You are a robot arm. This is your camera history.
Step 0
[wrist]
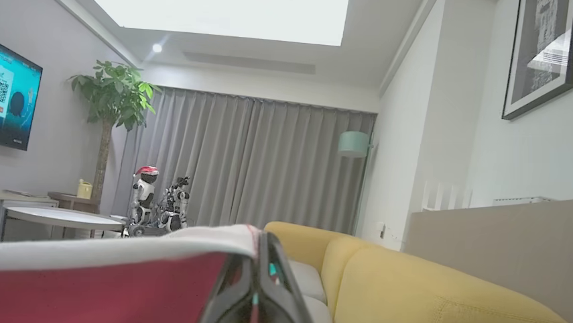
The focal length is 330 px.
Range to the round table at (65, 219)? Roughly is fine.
~196 cm
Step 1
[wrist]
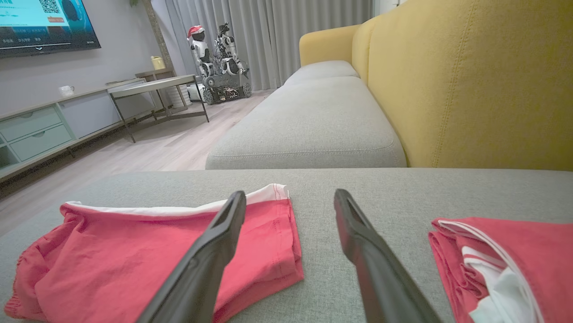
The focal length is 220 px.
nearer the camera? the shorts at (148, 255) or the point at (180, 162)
the shorts at (148, 255)
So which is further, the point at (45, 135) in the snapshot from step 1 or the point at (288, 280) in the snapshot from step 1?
the point at (45, 135) in the snapshot from step 1
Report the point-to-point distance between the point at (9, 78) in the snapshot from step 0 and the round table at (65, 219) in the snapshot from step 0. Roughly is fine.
~130 cm
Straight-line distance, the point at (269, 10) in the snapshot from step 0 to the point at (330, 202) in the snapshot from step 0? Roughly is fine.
~208 cm
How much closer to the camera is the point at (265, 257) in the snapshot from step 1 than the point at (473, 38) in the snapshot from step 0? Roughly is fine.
187 cm
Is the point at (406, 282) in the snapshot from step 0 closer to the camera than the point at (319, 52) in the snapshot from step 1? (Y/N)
Y
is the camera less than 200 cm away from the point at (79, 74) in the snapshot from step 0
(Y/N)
N
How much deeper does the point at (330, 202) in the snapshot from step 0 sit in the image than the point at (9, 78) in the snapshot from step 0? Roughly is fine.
~151 cm
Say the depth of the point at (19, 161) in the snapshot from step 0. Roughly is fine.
~259 cm
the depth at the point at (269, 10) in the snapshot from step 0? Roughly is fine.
~303 cm
